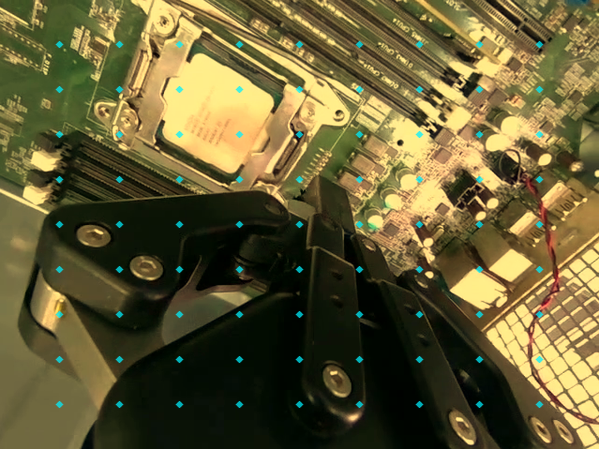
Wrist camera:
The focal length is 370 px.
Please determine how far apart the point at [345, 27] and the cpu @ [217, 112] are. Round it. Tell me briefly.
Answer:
Close to 6 cm.
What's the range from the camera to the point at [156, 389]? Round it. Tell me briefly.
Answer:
6 cm or so.
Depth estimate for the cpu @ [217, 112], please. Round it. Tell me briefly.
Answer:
Maybe 16 cm.
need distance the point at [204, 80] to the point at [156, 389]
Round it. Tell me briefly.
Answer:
Close to 13 cm.
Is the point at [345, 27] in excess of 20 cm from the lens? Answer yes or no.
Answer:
No
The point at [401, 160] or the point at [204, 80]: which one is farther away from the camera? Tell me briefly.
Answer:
My answer is the point at [401, 160].
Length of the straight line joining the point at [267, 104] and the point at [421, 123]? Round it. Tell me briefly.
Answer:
I'd say 7 cm.
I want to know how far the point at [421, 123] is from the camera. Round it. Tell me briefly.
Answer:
About 16 cm from the camera.
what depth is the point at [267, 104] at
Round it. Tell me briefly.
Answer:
Maybe 16 cm.
